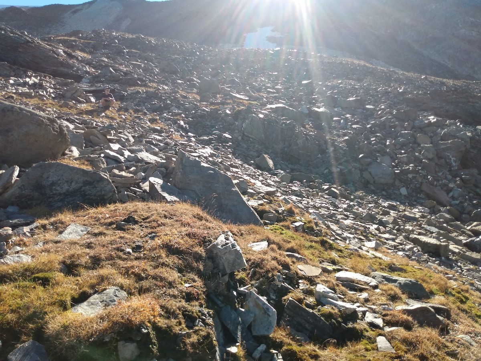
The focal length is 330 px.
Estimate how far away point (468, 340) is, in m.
6.422
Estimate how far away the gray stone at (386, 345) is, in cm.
539.8
